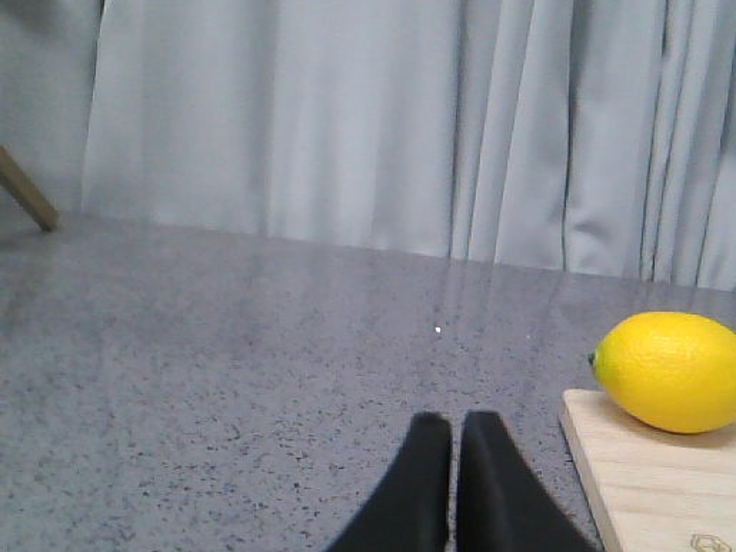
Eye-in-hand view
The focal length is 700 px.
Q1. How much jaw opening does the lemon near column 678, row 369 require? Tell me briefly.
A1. A gripper closing on the lemon near column 678, row 369 needs an opening of about 7.5cm.

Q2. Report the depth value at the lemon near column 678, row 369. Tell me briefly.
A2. The lemon near column 678, row 369 appears at a camera distance of 36.4cm.

